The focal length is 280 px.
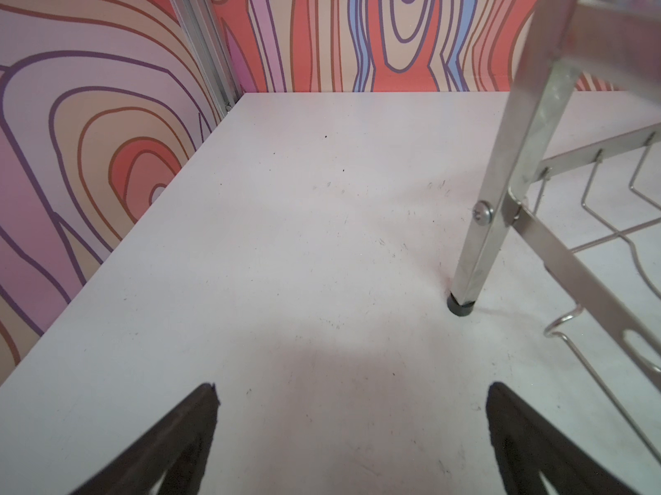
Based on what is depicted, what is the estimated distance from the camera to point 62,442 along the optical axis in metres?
0.169

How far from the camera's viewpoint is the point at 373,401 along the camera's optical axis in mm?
153

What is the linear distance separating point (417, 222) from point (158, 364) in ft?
0.676

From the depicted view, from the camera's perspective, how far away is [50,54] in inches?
9.99

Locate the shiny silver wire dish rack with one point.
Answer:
[505,180]

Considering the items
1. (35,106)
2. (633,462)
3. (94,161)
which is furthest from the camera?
(94,161)

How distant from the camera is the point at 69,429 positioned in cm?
17.3

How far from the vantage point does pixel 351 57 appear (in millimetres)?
383

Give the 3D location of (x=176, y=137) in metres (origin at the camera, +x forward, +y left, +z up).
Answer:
(0.385, 0.203, 0.137)

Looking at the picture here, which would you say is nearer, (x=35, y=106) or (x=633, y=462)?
(x=633, y=462)

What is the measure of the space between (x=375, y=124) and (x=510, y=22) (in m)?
0.199

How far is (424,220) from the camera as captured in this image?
224 millimetres

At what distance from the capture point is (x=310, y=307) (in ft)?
0.637

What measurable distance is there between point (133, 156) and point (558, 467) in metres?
0.411

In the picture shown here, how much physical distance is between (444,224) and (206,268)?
7.61 inches

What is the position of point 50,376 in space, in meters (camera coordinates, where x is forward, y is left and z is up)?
(0.195, 0.179, -0.077)

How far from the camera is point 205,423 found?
93 millimetres

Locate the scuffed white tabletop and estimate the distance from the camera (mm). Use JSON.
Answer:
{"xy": [295, 256], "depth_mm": 223}

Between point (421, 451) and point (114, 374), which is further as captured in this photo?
point (114, 374)
